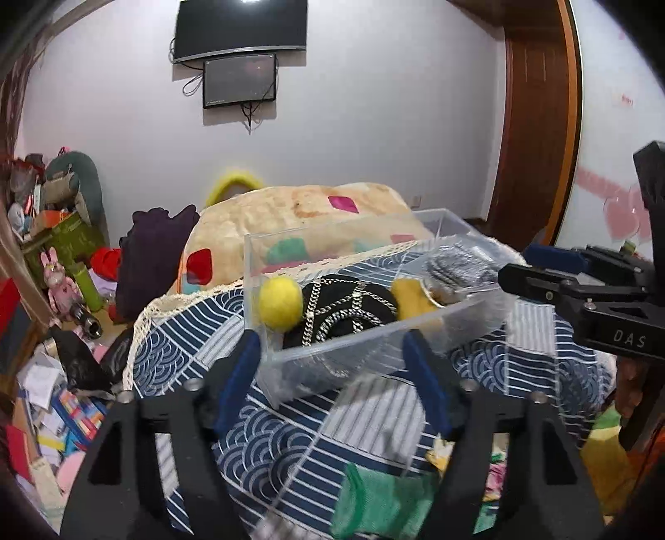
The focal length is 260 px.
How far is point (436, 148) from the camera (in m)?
1.666
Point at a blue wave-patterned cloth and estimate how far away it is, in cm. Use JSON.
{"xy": [290, 432], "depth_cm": 17.0}
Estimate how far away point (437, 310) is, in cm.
17.1
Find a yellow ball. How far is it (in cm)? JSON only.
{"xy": [280, 304], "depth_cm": 20.7}
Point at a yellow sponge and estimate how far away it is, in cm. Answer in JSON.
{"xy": [410, 299], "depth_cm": 23.5}
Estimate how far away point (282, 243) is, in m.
0.279
